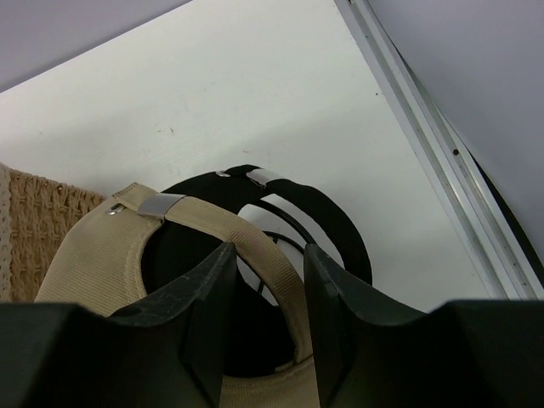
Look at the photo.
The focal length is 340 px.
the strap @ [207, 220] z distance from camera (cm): 16
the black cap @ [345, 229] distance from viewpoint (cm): 17
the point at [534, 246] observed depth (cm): 38
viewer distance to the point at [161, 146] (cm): 43
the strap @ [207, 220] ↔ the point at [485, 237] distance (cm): 34
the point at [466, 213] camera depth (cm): 38
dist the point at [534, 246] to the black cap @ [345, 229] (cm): 34
